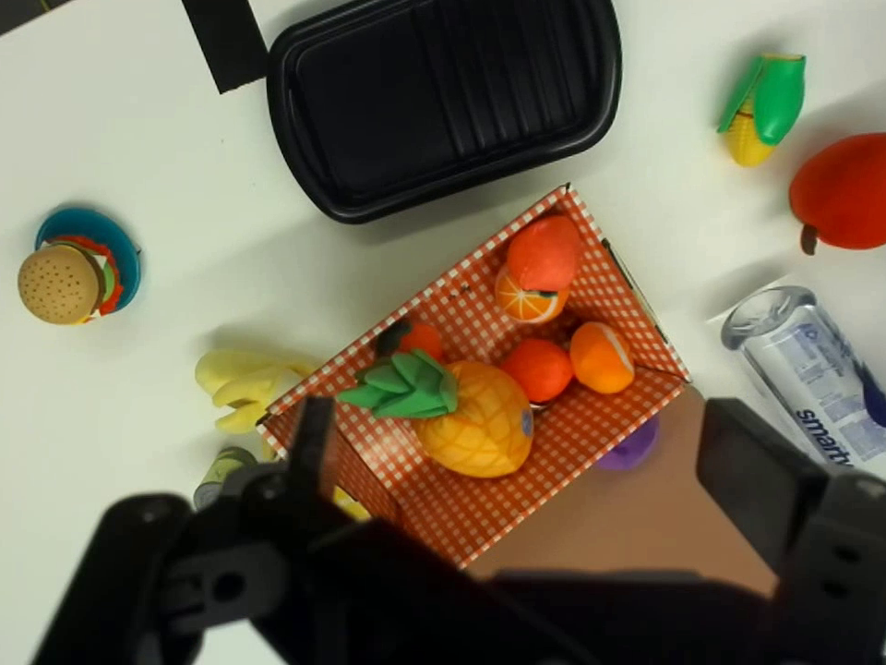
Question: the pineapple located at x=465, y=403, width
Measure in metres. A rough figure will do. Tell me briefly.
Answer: In reality, the pineapple located at x=465, y=403 is 0.07 m wide.

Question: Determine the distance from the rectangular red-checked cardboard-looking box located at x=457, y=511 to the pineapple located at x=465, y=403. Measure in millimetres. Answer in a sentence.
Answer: From the rectangular red-checked cardboard-looking box located at x=457, y=511 to the pineapple located at x=465, y=403 it is 107 mm.

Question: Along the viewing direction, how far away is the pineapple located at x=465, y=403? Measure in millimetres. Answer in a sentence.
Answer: From the lens, the pineapple located at x=465, y=403 is about 477 mm away.

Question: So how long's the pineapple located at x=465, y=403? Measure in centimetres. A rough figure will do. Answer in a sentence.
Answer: The object referred to as the pineapple located at x=465, y=403 is roughly 13 cm long.

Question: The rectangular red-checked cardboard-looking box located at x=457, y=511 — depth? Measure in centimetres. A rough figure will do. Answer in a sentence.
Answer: The distance from the camera to the rectangular red-checked cardboard-looking box located at x=457, y=511 is 53 cm.

